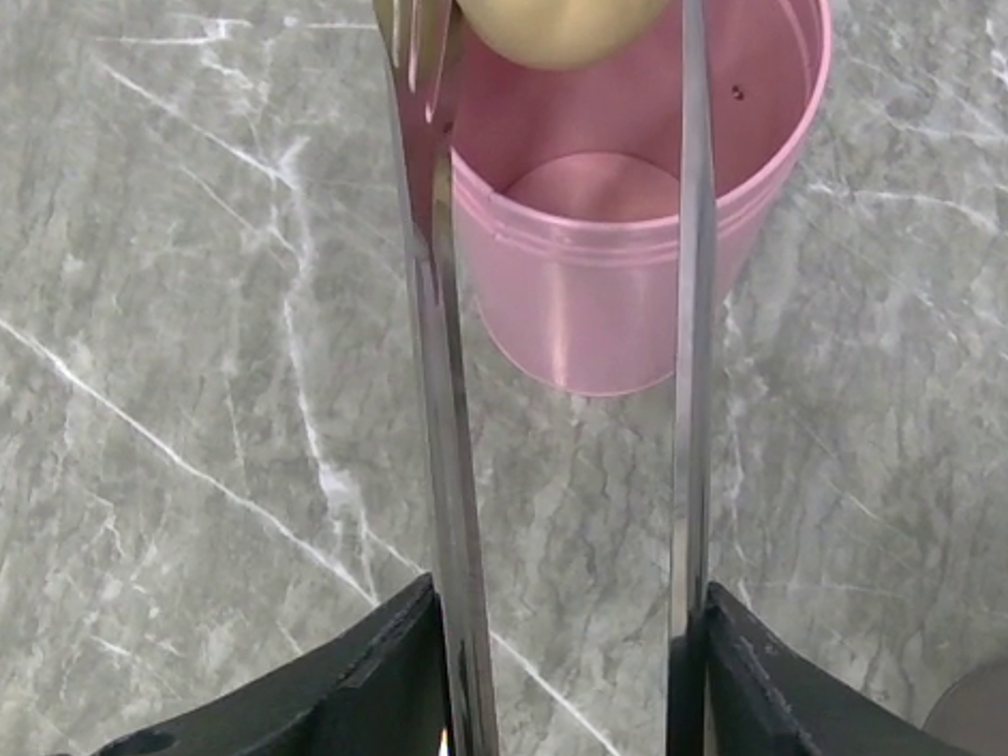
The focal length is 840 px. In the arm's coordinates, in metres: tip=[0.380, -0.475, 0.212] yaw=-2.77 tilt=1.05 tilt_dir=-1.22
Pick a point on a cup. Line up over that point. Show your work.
Cup: pixel (563, 157)
Spot straight below the gripper: (574, 620)
Error right in the image ≈ -0.009 m
Error up in the image ≈ 0.192 m
Image right, in the arm's axes = (cos(yaw), sin(yaw)) = (cos(-2.77), sin(-2.77)) = (-0.932, -0.363)
Image up, in the arm's axes = (-sin(yaw), cos(yaw)) = (0.363, -0.932)
Move = error right × image right + error up × image up = -0.009 × (-0.932, -0.363) + 0.192 × (0.363, -0.932) = (0.078, -0.176) m
Target = tip + move = (0.380, -0.475) + (0.078, -0.176) = (0.458, -0.651) m
Distance to move = √(0.078² + (-0.176)²) = 0.193 m
Lined up before moving (within 0.02 m)? 0.193 ≥ 0.02, so no
